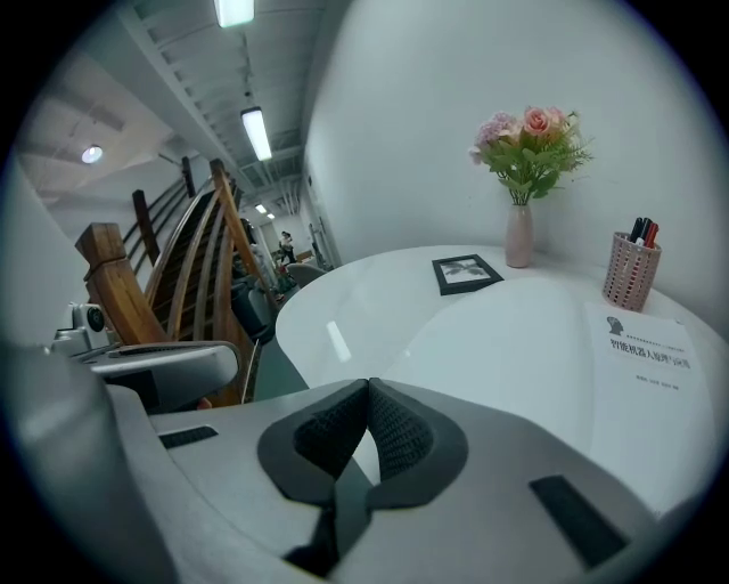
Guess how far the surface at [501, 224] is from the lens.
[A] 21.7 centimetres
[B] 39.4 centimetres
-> B
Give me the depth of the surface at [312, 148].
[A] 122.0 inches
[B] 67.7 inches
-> B
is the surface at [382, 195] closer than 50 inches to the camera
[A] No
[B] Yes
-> B
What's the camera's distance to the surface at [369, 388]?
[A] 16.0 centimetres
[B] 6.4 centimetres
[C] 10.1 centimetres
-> C
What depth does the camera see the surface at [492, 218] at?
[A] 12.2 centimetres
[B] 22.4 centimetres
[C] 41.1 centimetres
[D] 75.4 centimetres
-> C
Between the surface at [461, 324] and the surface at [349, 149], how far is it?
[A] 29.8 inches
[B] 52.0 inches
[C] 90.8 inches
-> B
